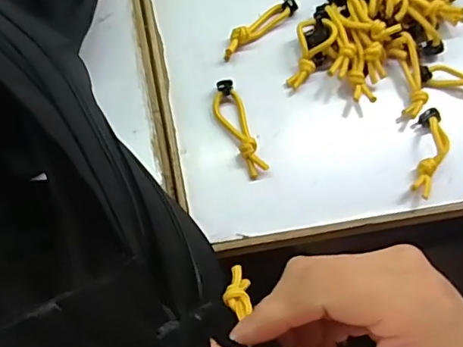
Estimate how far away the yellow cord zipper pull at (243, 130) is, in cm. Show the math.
Opposite edges: (216, 85), (260, 174)
True size ≈ 6.1 cm
Size in pixels = √((260 − 216)² + (174 − 85)²) = 99 px
Focal length ≈ 510 px
Distance from the camera = focal length × true size / size in pixels = 510 × 6.1 / 99 = 31.4 cm
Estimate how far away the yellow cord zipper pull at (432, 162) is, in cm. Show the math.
Opposite edges: (434, 108), (425, 199)
True size ≈ 5.6 cm
Size in pixels = √((434 − 425)² + (199 − 108)²) = 91 px
Distance from the camera = focal length × true size / size in pixels = 510 × 5.6 / 91 = 31.4 cm
